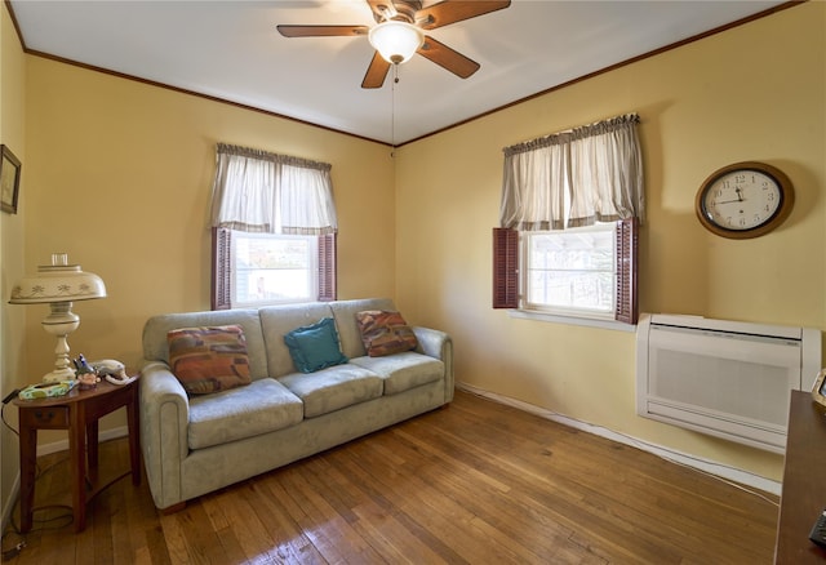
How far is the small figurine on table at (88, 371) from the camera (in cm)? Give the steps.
Endpoints: (80, 353), (91, 388)
Physical span ≈ 19.7 cm
Span in the image = sqrt((91 - 80)^2 + (388 - 353)^2) = 37 px
Focal length ≈ 370 px
Distance from the camera = focal length * physical span / span in the image = 370 * 19.7 / 37 = 197.0 cm
